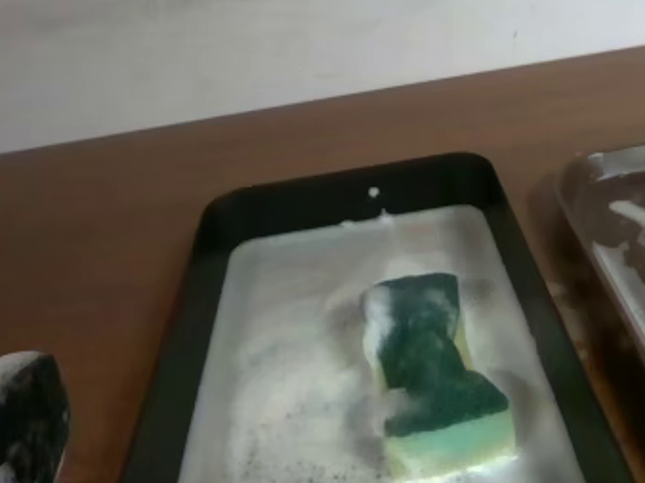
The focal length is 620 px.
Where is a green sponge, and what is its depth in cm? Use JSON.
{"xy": [447, 428], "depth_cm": 24.6}
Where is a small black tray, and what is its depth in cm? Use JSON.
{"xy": [447, 180], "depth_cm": 41.2}
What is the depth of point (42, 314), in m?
0.401
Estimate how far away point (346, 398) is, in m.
0.300
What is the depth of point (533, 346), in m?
0.307
